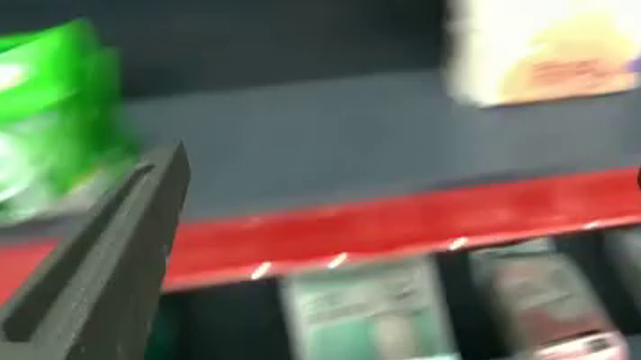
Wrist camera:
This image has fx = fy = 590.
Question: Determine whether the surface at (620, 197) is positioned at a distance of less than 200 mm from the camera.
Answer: Nope.

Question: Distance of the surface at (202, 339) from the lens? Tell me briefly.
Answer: Roughly 826 mm from the viewpoint.

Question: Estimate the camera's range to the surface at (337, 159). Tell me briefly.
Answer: Around 409 mm.

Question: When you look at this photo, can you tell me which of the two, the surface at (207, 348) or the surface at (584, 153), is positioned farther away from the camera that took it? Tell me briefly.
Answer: Looks like the surface at (207, 348).

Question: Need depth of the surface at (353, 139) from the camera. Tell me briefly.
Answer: Somewhere near 424 mm.

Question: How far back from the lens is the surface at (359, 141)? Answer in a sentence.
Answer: It's 421 mm away.

